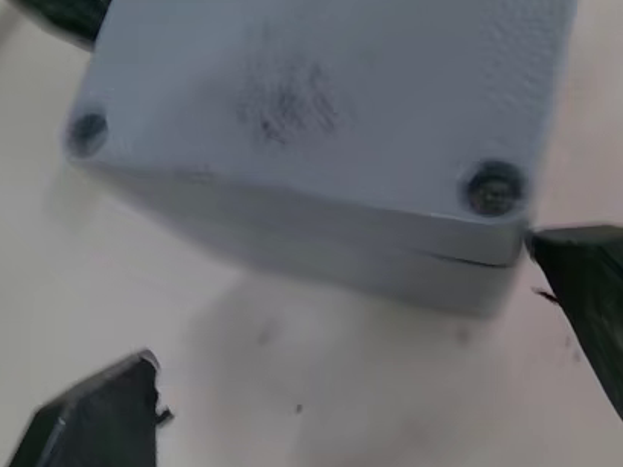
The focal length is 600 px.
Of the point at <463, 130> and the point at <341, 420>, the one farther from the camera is the point at <341, 420>.
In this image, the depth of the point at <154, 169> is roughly 3.4 inches.
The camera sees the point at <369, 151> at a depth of 3.1 inches.
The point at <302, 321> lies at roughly 4.9 inches from the camera.
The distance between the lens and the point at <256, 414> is 4.6 inches.
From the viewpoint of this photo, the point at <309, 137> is 3.2 inches away.
